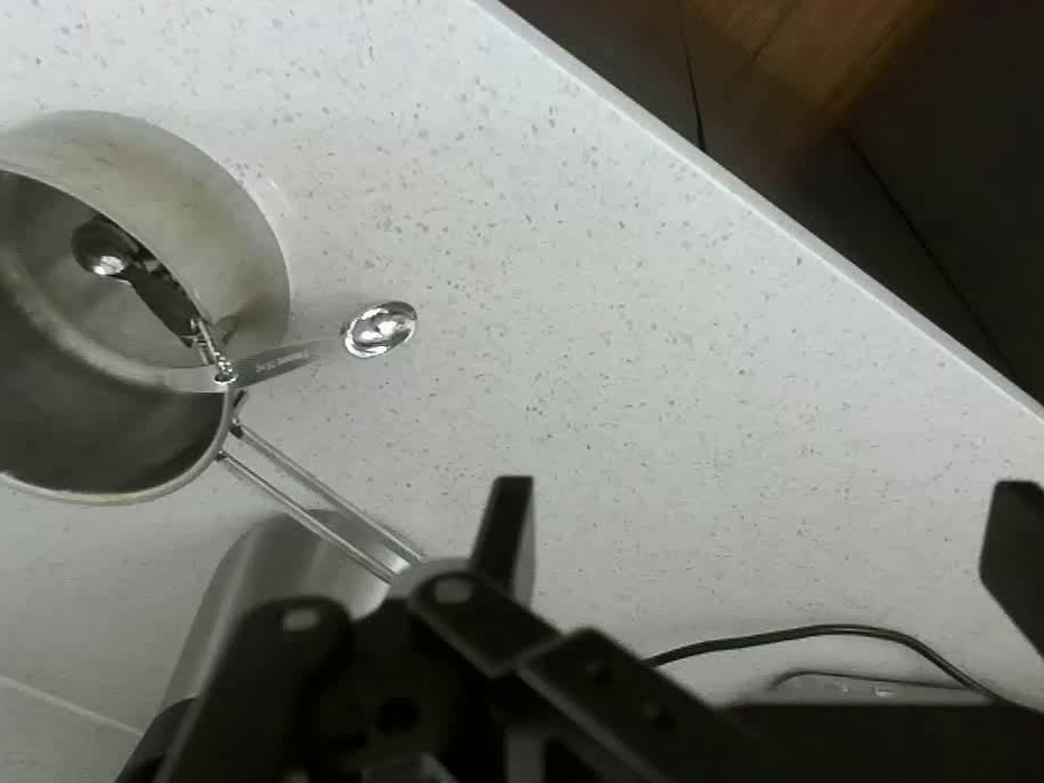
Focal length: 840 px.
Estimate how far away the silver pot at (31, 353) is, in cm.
40.5
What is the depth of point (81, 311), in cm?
45.9
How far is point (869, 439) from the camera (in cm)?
49.5
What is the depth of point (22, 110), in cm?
40.9
